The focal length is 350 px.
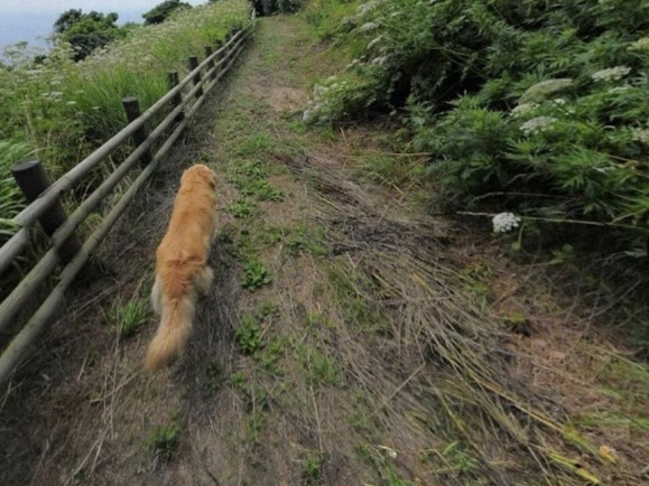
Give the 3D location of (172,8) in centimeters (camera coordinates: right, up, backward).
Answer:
(-1145, 1765, -2662)

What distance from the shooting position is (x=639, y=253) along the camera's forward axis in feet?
6.60

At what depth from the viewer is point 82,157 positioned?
11.6 feet

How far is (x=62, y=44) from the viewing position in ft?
16.7

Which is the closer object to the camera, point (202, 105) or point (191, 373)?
point (191, 373)

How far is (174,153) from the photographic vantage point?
182 inches

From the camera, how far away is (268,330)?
2.45m

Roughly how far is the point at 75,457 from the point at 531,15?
5354 mm

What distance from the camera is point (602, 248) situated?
233 cm

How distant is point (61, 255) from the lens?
95.6 inches

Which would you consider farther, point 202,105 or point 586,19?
point 202,105

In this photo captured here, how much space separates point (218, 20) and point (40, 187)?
1184 cm

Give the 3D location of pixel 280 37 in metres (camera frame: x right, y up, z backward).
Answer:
(-1.64, 7.72, -13.27)

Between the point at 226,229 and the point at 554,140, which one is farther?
the point at 226,229

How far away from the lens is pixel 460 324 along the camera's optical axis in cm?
229

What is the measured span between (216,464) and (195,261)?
1112 millimetres

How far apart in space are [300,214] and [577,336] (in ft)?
7.80

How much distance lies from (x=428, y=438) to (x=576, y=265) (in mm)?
1545

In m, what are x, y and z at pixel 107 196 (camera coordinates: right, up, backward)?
(-2.01, 0.43, -3.28)

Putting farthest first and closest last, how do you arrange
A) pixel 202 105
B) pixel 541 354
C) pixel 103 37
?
pixel 103 37, pixel 202 105, pixel 541 354

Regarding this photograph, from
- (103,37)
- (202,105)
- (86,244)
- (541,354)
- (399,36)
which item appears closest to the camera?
(541,354)

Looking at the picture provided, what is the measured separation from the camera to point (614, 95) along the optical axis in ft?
7.73

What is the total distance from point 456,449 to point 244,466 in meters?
1.07
